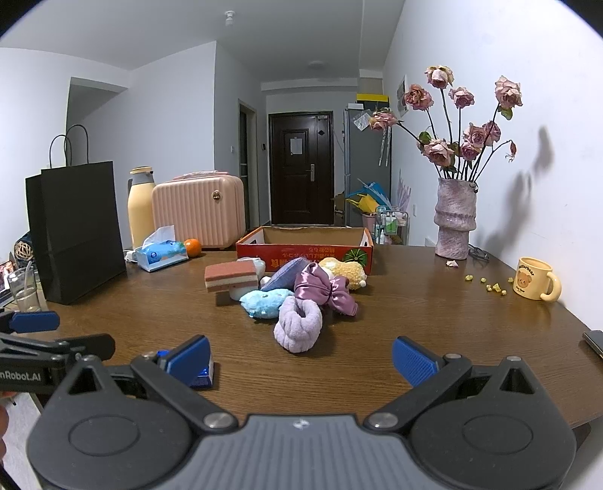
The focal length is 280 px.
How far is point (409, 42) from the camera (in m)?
1.57
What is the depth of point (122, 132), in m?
2.84
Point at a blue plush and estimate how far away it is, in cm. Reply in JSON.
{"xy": [264, 302], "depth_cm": 45.5}
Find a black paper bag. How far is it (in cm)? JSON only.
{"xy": [77, 230], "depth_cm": 52.3}
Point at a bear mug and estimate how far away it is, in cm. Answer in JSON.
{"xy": [535, 279], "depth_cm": 46.8}
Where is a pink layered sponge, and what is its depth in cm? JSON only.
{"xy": [231, 276], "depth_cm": 50.8}
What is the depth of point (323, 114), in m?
4.53
